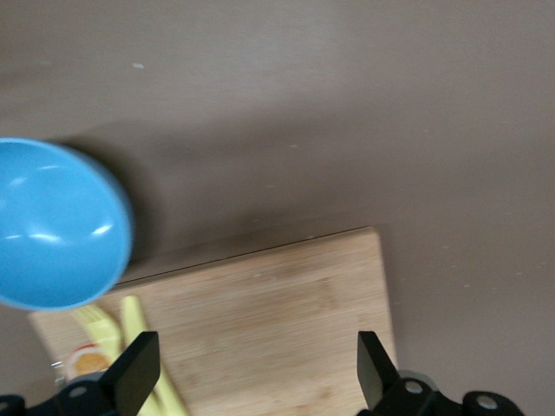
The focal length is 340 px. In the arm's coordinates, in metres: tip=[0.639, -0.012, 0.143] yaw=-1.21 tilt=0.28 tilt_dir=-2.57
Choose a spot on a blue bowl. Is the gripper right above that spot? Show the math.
Blue bowl: pixel (66, 217)
Going straight down, the gripper lands at: (258, 220)
Offset right in the image: about -0.161 m
Offset up in the image: about 0.016 m
Image right, in the arm's axes = (cos(yaw), sin(yaw)) = (cos(-1.21), sin(-1.21)) = (0.353, -0.936)
Image up, in the arm's axes = (-sin(yaw), cos(yaw)) = (0.936, 0.353)
Move = offset right * image right + offset up * image up = -0.161 * (0.353, -0.936) + 0.016 * (0.936, 0.353) = (-0.042, 0.156) m
Goal = tip + move = (0.639, -0.012) + (-0.042, 0.156) = (0.597, 0.144) m
Distance to move = sqrt((-0.042)^2 + 0.156^2) = 0.162 m
Lined up (within 0.02 m)? 0.162 >= 0.02, so no
